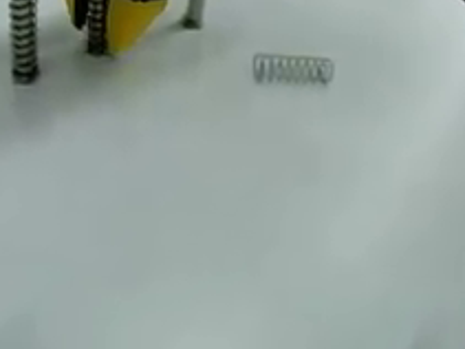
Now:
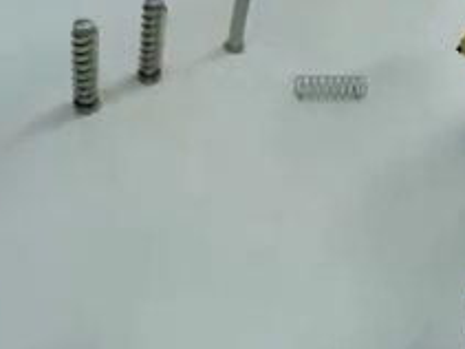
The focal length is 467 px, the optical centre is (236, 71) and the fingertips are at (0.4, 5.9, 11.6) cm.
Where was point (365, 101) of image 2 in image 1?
[331, 86]
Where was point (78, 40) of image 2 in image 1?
[16, 3]
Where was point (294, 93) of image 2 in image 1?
[253, 74]
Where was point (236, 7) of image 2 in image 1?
out of view
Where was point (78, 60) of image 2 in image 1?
[16, 25]
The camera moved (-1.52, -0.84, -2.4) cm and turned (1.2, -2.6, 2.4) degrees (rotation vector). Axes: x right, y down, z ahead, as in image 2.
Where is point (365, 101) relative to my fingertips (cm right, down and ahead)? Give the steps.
Match in image 1: (331, 86)
Lens distortion: too large to triangulate
Depth ~ 32.9 cm
Right of the camera ~ 9.3 cm
Down from the camera ~ 2.2 cm
From the fingertips = (right, down, depth) - fingertips = (9.3, 2.2, 32.9) - (0.4, 5.9, 11.6) = (8.9, -3.7, 21.3) cm
Between the fingers? no
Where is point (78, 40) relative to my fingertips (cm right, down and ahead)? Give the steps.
Match in image 1: (16, 3)
Lens distortion: too large to triangulate
Depth ~ 24.2 cm
Right of the camera ~ -8.6 cm
Down from the camera ~ -1.6 cm
From the fingertips = (right, down, depth) - fingertips = (-8.6, -1.6, 24.2) - (0.4, 5.9, 11.6) = (-9.0, -7.5, 12.6) cm
Between the fingers? no
